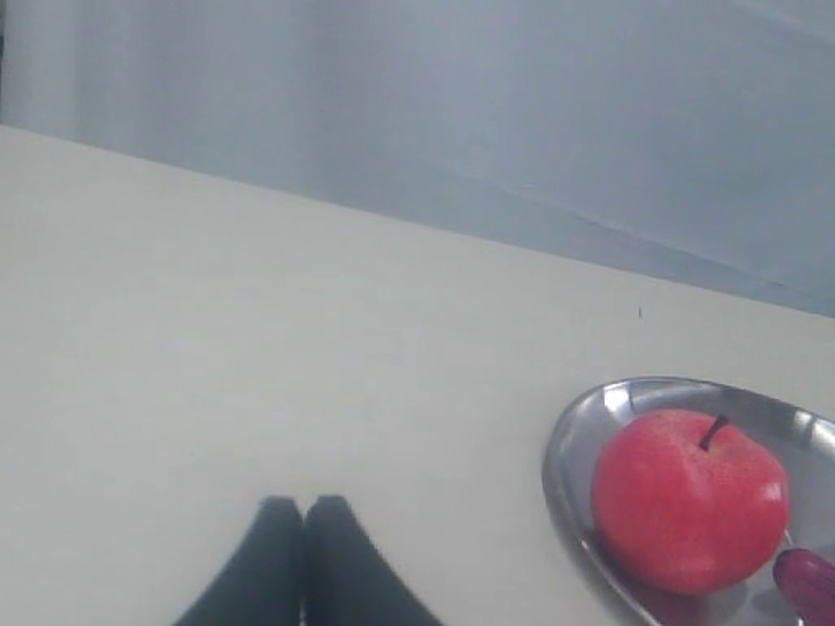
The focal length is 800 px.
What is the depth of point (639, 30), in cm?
91.2
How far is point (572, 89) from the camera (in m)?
0.948
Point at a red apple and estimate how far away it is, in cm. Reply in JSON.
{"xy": [688, 499], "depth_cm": 33.5}
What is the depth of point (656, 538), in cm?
34.5
